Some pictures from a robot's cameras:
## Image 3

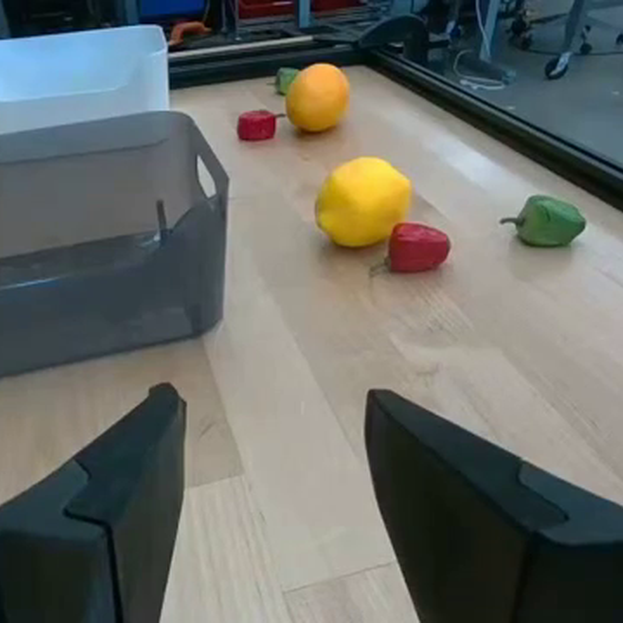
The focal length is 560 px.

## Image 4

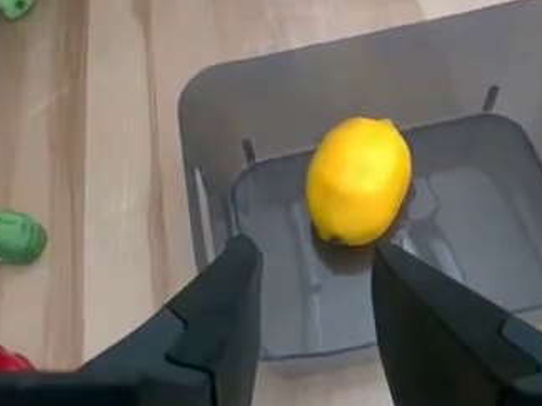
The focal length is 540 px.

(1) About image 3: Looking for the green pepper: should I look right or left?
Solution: right
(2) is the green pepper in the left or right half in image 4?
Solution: left
